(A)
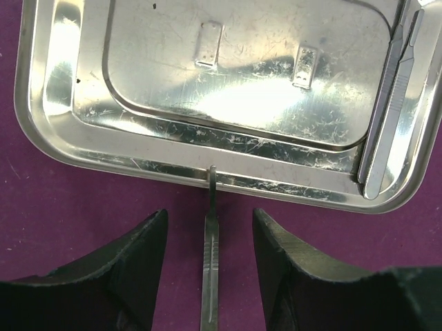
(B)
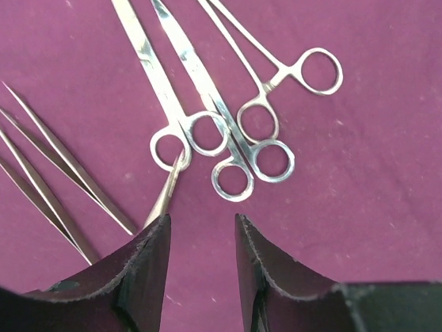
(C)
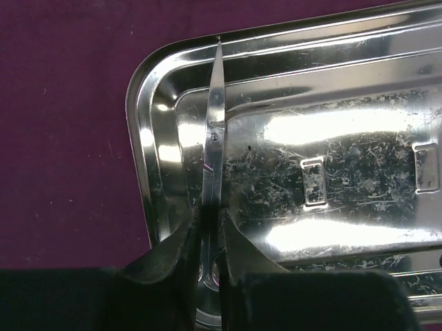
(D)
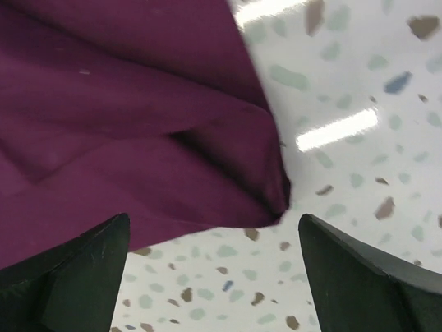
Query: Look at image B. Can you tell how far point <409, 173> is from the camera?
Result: about 19.4 cm
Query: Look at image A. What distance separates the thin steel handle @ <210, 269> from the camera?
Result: about 17.2 cm
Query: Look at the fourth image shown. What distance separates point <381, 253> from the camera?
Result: about 9.6 cm
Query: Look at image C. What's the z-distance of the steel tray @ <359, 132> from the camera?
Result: about 14.0 cm
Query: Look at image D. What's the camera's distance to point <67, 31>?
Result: about 24.7 cm
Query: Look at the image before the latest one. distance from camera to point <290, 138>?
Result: about 14.3 cm
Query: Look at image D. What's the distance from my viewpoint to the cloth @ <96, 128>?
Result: about 25.2 cm
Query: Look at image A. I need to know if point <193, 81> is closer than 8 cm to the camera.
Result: no
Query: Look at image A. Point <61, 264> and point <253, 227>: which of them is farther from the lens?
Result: point <61, 264>
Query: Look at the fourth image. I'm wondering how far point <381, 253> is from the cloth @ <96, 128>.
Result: about 22.0 cm
